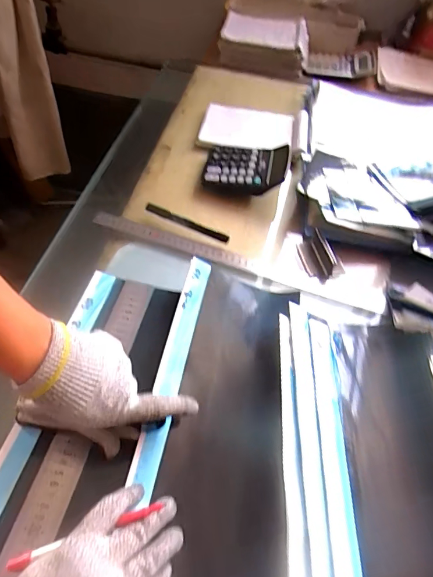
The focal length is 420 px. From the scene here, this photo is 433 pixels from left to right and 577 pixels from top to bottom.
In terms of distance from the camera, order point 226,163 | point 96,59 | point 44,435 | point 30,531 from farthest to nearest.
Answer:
point 96,59 > point 226,163 > point 44,435 > point 30,531

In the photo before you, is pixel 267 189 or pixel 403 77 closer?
pixel 267 189

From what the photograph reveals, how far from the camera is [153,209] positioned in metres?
0.632

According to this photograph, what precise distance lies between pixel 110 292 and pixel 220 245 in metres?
0.172

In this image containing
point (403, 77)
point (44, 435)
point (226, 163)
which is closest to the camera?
point (44, 435)

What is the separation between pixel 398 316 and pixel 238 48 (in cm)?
70.0

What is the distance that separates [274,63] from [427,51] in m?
0.374

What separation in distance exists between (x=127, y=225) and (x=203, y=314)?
192 mm

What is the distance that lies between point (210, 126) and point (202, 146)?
8.1cm

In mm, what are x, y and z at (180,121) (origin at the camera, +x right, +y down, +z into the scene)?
(-71, -326, 817)

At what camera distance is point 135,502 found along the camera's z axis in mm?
380

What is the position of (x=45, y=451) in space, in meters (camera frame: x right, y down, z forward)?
(-0.170, 0.162, 0.414)

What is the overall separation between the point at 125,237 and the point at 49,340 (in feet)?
0.917

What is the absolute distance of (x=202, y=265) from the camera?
0.542 m

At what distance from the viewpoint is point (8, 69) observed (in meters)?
1.076

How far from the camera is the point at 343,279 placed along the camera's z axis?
59.8 centimetres

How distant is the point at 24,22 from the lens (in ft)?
3.157

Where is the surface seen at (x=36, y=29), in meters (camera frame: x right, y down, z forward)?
(-0.432, -0.620, 1.002)

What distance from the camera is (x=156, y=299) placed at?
21.36 inches

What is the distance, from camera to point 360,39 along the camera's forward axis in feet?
3.407

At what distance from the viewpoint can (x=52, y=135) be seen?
124.8 cm

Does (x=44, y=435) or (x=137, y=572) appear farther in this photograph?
(x=44, y=435)
